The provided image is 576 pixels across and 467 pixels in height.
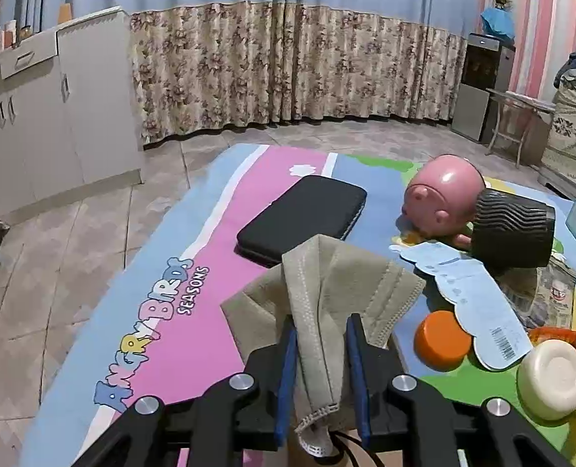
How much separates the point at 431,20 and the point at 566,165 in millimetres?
1670

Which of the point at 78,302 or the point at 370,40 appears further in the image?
the point at 370,40

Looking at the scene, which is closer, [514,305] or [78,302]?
[514,305]

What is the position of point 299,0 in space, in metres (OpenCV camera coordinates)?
(0.025, -1.648, 1.729)

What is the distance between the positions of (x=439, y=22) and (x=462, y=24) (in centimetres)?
30.7

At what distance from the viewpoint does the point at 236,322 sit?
13.3cm

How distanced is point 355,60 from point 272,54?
690 millimetres

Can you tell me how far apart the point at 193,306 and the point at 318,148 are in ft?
5.85

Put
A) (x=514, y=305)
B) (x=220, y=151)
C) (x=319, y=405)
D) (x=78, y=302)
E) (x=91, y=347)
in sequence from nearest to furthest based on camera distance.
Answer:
(x=319, y=405)
(x=91, y=347)
(x=514, y=305)
(x=78, y=302)
(x=220, y=151)

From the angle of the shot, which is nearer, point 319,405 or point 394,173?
point 319,405

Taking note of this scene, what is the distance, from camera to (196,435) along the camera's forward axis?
53mm

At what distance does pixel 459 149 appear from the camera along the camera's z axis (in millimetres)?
2081

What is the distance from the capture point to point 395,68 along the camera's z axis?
7.456ft

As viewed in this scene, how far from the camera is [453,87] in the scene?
245.2 centimetres

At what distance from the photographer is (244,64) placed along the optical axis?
6.215ft

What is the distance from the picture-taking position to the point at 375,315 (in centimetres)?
12.7

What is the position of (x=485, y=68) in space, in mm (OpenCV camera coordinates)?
(1687, -1503, 2043)

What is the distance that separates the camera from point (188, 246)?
268 mm

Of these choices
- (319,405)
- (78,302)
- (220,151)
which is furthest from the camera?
(220,151)

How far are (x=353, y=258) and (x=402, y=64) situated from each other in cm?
276.6

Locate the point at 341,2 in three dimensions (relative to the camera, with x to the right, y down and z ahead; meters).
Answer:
(0.343, -1.747, 1.824)

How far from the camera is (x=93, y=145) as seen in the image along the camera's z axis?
127.6 cm

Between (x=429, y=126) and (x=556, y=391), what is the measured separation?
115.34 inches
